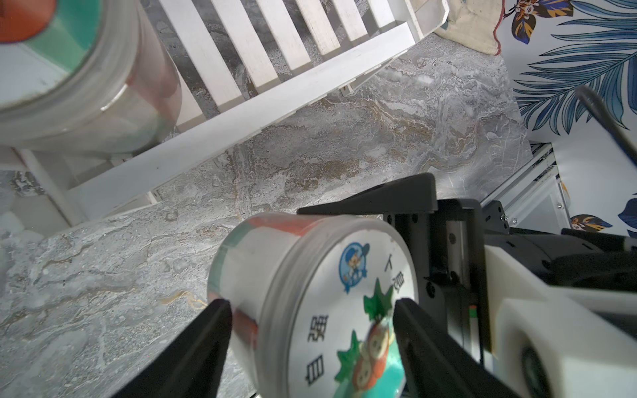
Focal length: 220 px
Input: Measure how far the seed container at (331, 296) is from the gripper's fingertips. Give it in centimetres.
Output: Approximately 1.6 cm.
